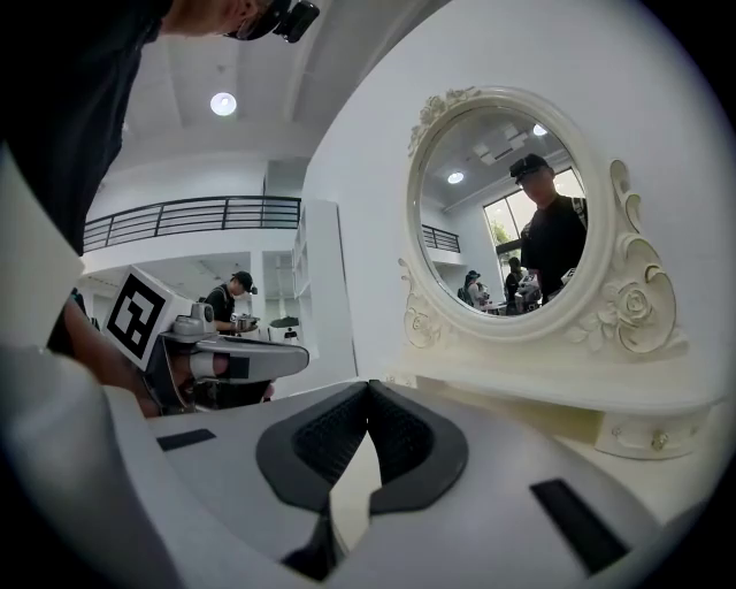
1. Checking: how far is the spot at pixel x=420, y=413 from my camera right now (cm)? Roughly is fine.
Roughly 7 centimetres from the viewpoint.
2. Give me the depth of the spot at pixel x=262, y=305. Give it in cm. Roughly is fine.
268 centimetres.
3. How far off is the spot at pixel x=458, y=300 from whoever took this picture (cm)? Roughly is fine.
Roughly 43 centimetres from the viewpoint.
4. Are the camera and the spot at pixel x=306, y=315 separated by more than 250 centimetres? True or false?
False.
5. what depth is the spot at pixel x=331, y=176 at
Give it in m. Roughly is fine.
About 1.39 metres.
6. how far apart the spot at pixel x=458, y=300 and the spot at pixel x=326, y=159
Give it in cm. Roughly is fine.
200 centimetres
